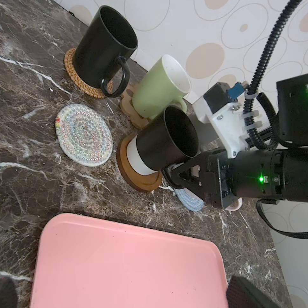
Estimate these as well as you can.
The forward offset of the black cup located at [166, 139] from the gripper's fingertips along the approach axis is 238 mm.
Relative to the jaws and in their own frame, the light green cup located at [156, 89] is 72 mm right, 33 mm up and 369 mm forward.
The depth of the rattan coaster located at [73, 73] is 392 mm.
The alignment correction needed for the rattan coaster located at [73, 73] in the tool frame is 83 mm left and 58 mm up.
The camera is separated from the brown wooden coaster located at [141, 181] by 390 mm.
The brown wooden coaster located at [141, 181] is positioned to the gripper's right.
